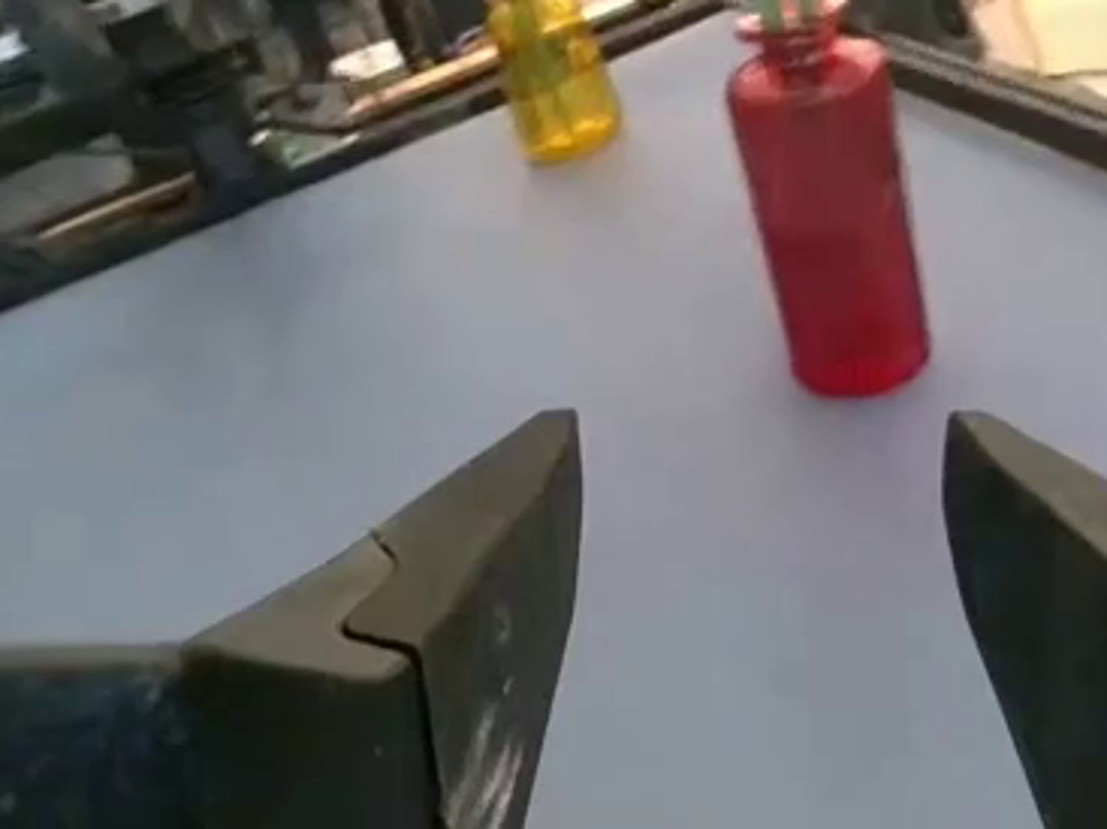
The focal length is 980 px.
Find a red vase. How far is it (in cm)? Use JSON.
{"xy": [815, 122], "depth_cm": 29.3}
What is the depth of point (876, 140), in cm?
29.8
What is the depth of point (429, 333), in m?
0.460
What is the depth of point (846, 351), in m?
0.334
